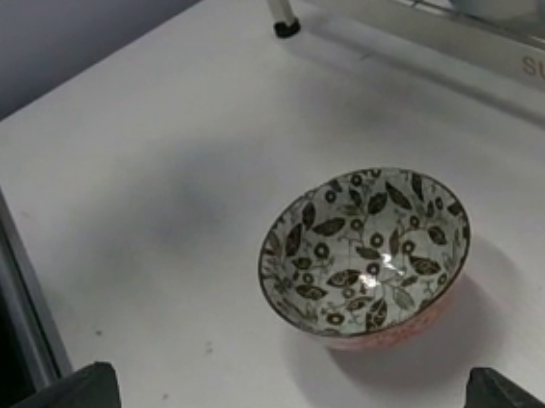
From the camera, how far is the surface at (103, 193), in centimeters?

61.2 cm.

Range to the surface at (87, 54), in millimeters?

816 mm.

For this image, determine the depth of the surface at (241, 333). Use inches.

18.3 in.

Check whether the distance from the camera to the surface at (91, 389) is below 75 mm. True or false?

False.

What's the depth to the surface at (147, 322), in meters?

0.498 m.

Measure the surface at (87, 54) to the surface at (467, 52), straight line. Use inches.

17.9 in.

